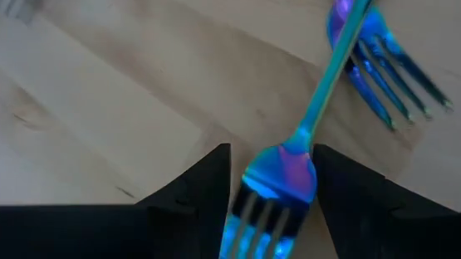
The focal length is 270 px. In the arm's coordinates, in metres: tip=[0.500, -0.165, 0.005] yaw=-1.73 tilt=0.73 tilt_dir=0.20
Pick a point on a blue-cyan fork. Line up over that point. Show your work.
Blue-cyan fork: pixel (274, 197)
Spot straight below the gripper: (280, 159)
Error right in the picture: about 0.000 m
Error up in the picture: about -0.015 m
Picture right, in the arm's axes = (cos(yaw), sin(yaw)) = (cos(-1.73), sin(-1.73)) = (-0.159, -0.987)
Picture up, in the arm's axes = (-sin(yaw), cos(yaw)) = (0.987, -0.159)
Move = error right * picture right + error up * picture up = 0.000 * (-0.159, -0.987) + (-0.015) * (0.987, -0.159) = (-0.015, 0.002) m
Target = tip + move = (0.500, -0.165) + (-0.015, 0.002) = (0.485, -0.163) m
Distance to move = sqrt((-0.015)^2 + 0.002^2) = 0.015 m
Lined up to begin with (within 0.02 m)? 0.015 < 0.02, so yes
